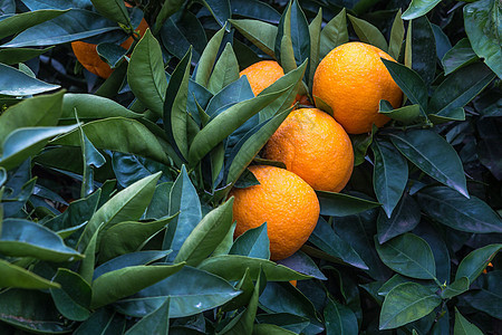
the citrus fruit cluster camera range: 72 centimeters
the green leaf near x=180, y=295 camera distance: 58 centimeters
the point at x=108, y=280-the point at x=182, y=116 closer to camera: the point at x=108, y=280
